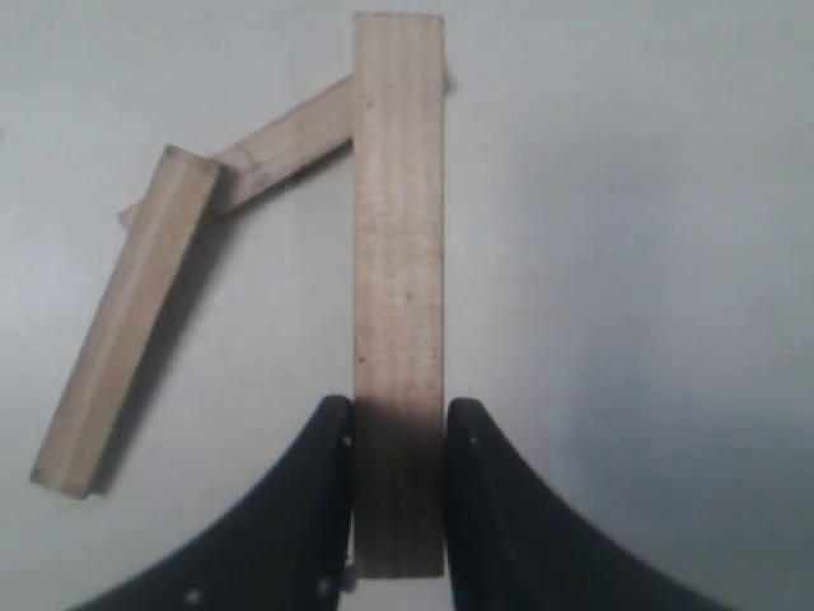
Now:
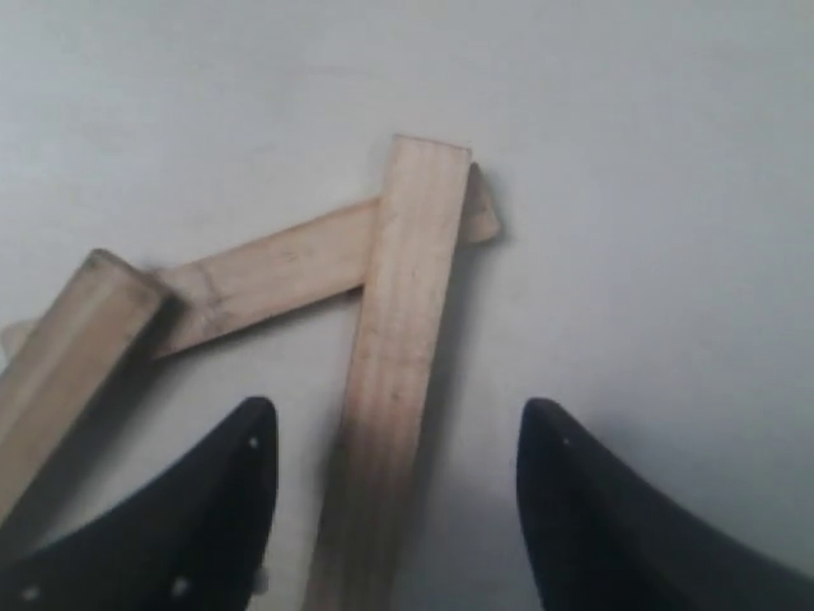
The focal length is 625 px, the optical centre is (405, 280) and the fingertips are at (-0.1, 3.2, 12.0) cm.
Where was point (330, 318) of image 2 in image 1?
[344, 163]
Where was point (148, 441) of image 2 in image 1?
[226, 285]
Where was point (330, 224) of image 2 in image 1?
[325, 95]
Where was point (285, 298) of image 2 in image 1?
[304, 156]
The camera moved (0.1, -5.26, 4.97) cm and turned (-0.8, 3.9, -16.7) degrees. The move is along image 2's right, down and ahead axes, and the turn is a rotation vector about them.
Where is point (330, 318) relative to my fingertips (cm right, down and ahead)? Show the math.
Match in image 1: (344, 163)
Lens distortion: small
Corrected for the turn = (344, 163) rotated by (0.8, -3.9, 16.7) degrees = (339, 134)
Disparity in y = 134 - 318 = -184 px
Pixels from centre = 134 - 280 = -146 px
Depth = (focal length × move down - pixels from centre × move ahead) / disparity = (625 × (-5.26) - (-146) × 4.97) / (-184) = (-3287.5 - (-725.62)) / (-184) = -2561.88 / (-184) = 13.9 cm
Right of the camera = (x - centre x) × depth / focal length = (330 - 405) × 13.9 / 625 = -1.7 cm
Down from the camera = (y - centre y) × depth / focal length = (318 - 280) × 13.9 / 625 = 0.8 cm
Offset = (right, down, depth) - fingertips = (-1.7, 0.8, 13.9) - (-0.1, 3.2, 12.0) = (-1.6, -2.4, 1.9) cm
If I closed now, would that point be between the fingertips? no
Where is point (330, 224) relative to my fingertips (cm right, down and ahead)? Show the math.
Match in image 1: (325, 95)
Lens distortion: small
Corrected for the turn = (325, 95) rotated by (0.8, -3.9, 16.7) degrees = (340, 62)
Disparity in y = 62 - 224 = -162 px
Pixels from centre = 62 - 280 = -218 px
Depth = (focal length × move down - pixels from centre × move ahead) / disparity = (625 × (-5.26) - (-218) × 4.97) / (-162) = (-3287.5 - (-1083.46)) / (-162) = -2204.04 / (-162) = 13.6 cm
Right of the camera = (x - centre x) × depth / focal length = (330 - 405) × 13.6 / 625 = -1.6 cm
Down from the camera = (y - centre y) × depth / focal length = (224 - 280) × 13.6 / 625 = -1.2 cm
Offset = (right, down, depth) - fingertips = (-1.6, -1.2, 13.6) - (-0.1, 3.2, 12.0) = (-1.5, -4.4, 1.6) cm
If I closed now, would that point be between the fingertips? no
